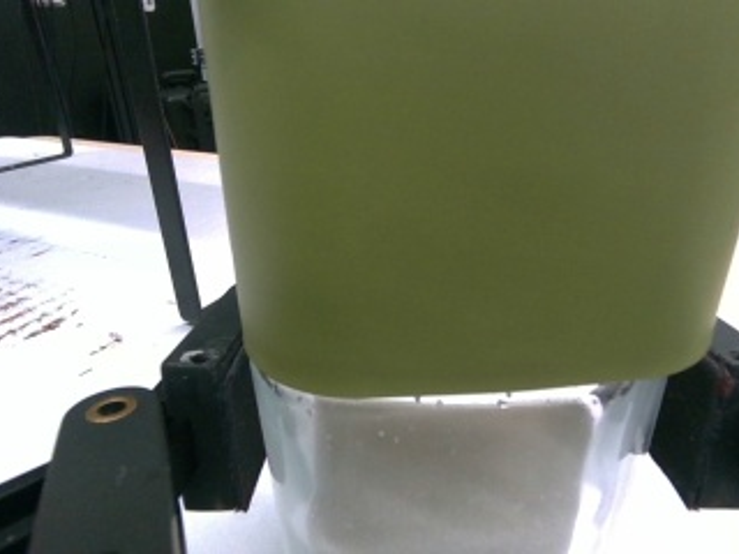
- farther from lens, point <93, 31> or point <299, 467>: Point <93, 31>
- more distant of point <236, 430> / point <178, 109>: Point <178, 109>
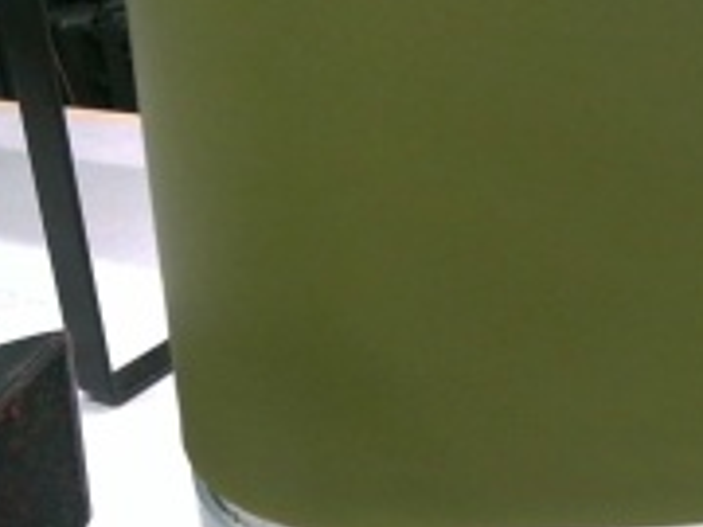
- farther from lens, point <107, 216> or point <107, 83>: Point <107, 83>
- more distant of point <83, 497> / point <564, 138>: Point <83, 497>
